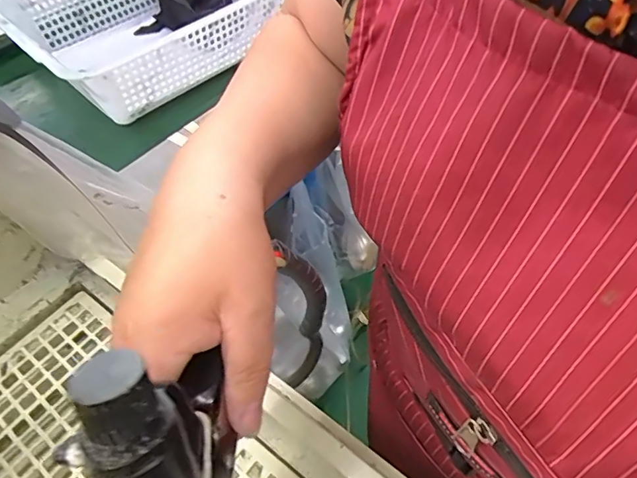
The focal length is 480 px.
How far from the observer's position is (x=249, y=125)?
0.848 feet

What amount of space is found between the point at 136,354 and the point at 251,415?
56 millimetres

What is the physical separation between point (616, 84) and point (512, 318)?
0.085m

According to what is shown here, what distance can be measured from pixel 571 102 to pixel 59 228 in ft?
1.255

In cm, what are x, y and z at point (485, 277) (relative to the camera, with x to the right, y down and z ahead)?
(6.2, 1.4, 17.2)

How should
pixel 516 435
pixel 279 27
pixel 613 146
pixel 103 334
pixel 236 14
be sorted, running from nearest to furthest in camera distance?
pixel 613 146 → pixel 516 435 → pixel 279 27 → pixel 103 334 → pixel 236 14

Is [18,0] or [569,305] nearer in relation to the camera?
[569,305]

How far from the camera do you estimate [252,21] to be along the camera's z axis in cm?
70.3

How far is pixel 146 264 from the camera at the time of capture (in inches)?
8.30

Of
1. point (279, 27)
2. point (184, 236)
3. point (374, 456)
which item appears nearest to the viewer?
point (184, 236)

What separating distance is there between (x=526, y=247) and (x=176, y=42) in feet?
1.931

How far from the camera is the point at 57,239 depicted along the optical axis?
0.405 metres

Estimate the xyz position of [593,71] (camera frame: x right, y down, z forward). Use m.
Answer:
(0.078, -0.048, 0.128)

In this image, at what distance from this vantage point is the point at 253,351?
0.690ft

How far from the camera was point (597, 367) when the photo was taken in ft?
0.505

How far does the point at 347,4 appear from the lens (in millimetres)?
214

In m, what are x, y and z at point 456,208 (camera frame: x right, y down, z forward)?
(0.051, -0.011, 0.173)

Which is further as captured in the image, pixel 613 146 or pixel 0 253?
pixel 0 253

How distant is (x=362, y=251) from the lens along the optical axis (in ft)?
3.055

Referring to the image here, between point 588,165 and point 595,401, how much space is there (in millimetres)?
79

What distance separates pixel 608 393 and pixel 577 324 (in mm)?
23

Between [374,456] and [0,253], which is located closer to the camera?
[374,456]

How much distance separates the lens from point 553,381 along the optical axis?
0.541 feet
